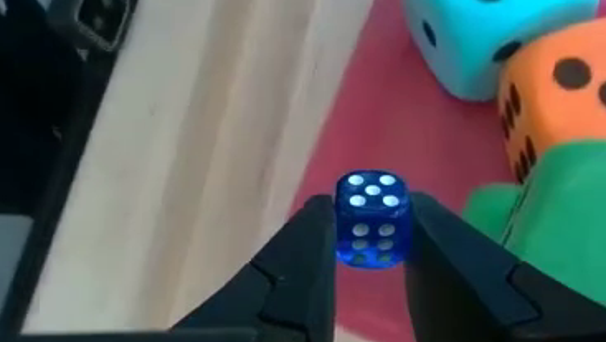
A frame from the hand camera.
depth check: the spot at pixel (507, 313) vs the spot at pixel (430, 126), which is farther
spot at pixel (430, 126)

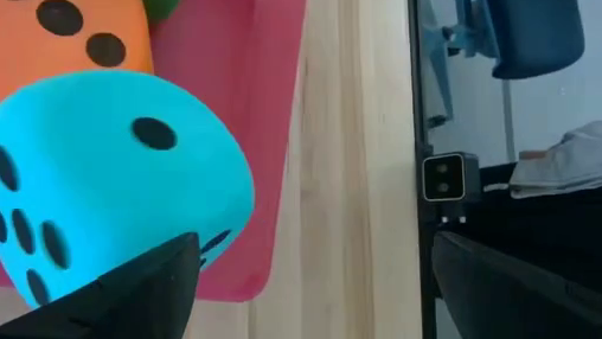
depth check: the spot at pixel (309, 312) vs the spot at pixel (576, 286), which is farther
spot at pixel (309, 312)

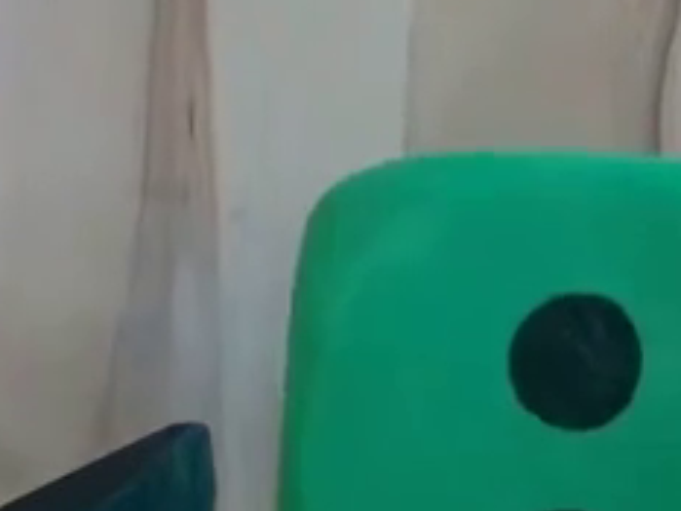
depth check: the spot at pixel (358, 74) vs the spot at pixel (521, 340), which is farther
spot at pixel (358, 74)

